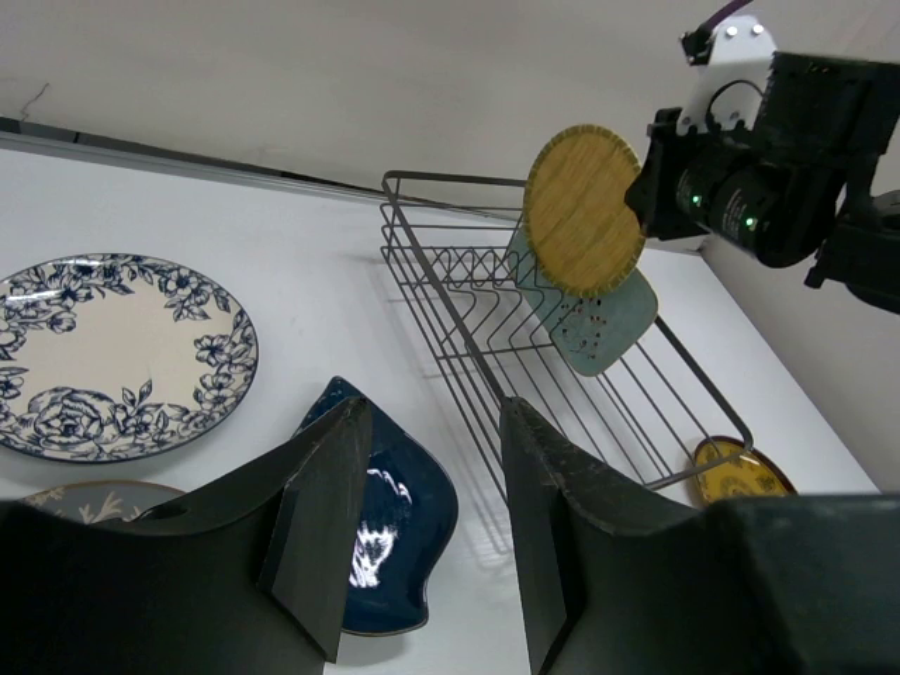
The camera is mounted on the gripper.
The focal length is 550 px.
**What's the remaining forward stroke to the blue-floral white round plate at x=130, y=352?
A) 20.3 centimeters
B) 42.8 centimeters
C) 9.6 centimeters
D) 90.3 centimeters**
A

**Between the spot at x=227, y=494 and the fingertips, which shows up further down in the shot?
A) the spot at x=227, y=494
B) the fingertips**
A

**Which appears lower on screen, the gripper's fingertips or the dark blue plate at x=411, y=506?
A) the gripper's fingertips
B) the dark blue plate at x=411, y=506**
B

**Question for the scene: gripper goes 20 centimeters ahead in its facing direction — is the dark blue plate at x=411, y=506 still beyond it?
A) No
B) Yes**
A

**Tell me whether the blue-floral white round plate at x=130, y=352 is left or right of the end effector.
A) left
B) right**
A

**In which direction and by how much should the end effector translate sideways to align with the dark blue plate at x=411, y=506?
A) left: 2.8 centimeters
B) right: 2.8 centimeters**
A

